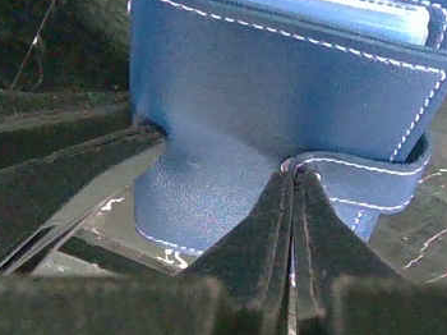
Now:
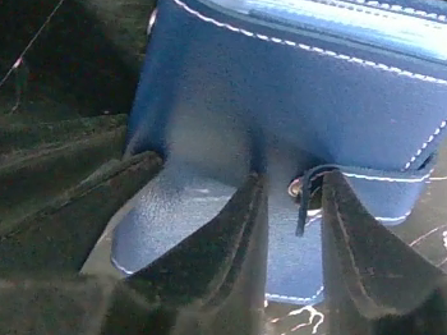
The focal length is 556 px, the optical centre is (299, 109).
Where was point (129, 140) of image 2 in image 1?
[133, 114]
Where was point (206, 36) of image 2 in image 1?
[175, 18]
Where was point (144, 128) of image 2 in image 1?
[144, 104]
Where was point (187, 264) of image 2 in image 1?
on the gripper
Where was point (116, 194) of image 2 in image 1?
[102, 160]
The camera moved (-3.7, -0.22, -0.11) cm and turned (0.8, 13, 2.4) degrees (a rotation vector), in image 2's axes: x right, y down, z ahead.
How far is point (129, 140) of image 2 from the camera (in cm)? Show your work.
Match in image 1: (133, 114)
Lens distortion: small
Without the rotation = (133, 114) rotated by (-0.8, -13, -2.4) degrees = (-17, 133)
Disparity in x = -17 - 129 = -146 px
Pixels from centre = -17 - 299 = -316 px
Depth = (focal length * move right - pixels from centre * move ahead) / disparity = (556 * (-3.7) - (-316) * (-0.11)) / (-146) = (-2057.2 - 34.76) / (-146) = -2091.96 / (-146) = 14.3 cm
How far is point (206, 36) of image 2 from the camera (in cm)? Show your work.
Match in image 1: (175, 18)
Lens distortion: small
Without the rotation = (175, 18) rotated by (-0.8, -13, -2.4) degrees = (29, 27)
Disparity in x = 29 - 206 = -177 px
Pixels from centre = 29 - 299 = -270 px
Depth = (focal length * move right - pixels from centre * move ahead) / disparity = (556 * (-3.7) - (-270) * (-0.11)) / (-177) = (-2057.2 - 29.7) / (-177) = -2086.9 / (-177) = 11.8 cm
